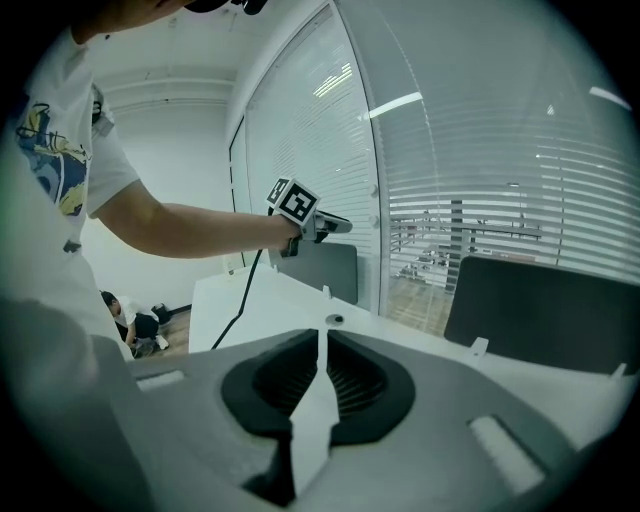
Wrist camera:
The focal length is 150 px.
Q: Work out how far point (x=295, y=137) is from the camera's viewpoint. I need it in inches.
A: 24.7 in
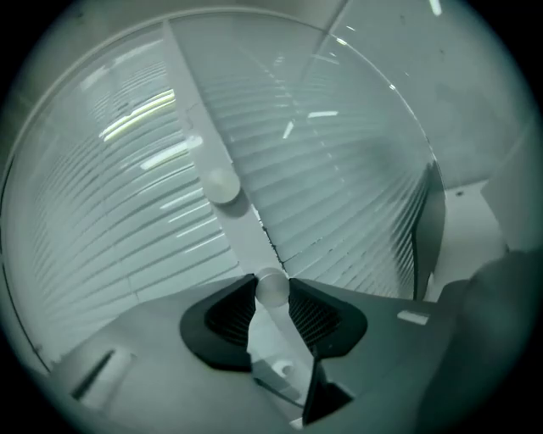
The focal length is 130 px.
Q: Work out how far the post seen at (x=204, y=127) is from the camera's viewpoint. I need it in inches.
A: 4.1 in
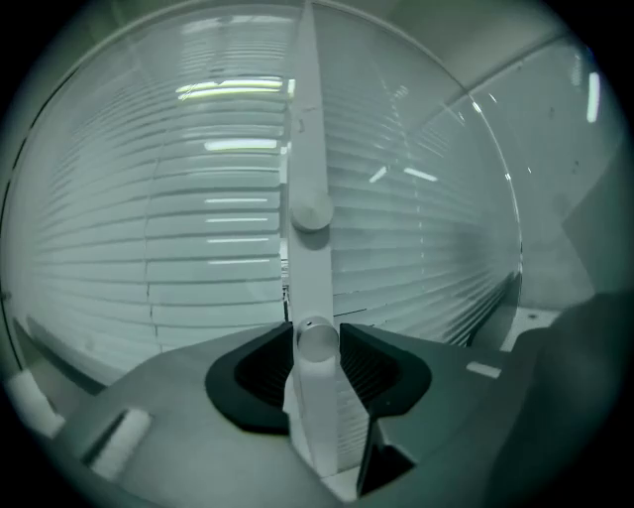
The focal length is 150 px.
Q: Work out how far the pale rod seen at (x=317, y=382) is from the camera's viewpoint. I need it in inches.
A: 3.9 in
